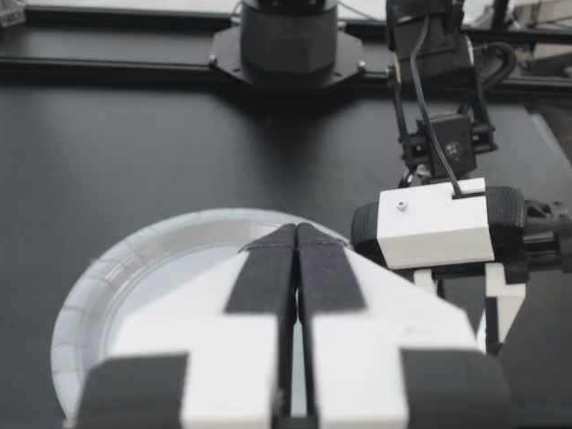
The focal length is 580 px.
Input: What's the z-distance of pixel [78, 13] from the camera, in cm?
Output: about 86.0 centimeters
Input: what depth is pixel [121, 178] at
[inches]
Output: about 23.0 inches
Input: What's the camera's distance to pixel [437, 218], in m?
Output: about 0.326 meters
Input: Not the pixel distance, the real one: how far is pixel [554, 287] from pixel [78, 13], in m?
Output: about 0.746 meters
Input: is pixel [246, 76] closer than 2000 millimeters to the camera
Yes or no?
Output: yes
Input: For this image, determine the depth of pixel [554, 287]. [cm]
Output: about 48.6 centimeters
